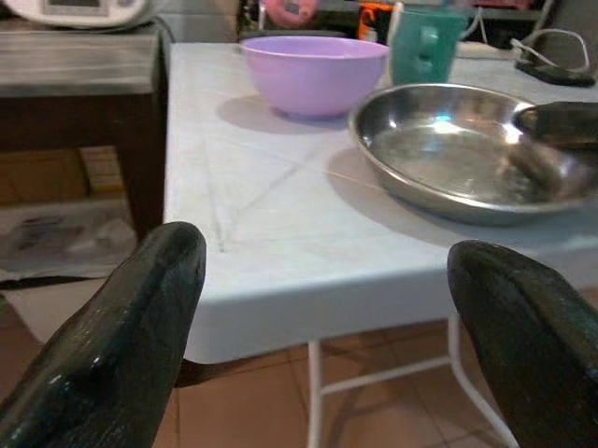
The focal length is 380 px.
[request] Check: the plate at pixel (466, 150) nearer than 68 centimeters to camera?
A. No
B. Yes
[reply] B.
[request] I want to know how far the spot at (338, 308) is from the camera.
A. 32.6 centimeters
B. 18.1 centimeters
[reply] B.
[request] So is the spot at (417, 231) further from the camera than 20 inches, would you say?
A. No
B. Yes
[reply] A.
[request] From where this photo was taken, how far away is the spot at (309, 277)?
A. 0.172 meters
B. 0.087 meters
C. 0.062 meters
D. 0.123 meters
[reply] A.
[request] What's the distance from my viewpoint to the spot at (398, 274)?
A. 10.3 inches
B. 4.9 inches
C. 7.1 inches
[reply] C.
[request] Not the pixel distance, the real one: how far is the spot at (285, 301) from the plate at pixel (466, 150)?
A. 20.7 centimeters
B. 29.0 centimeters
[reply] A.
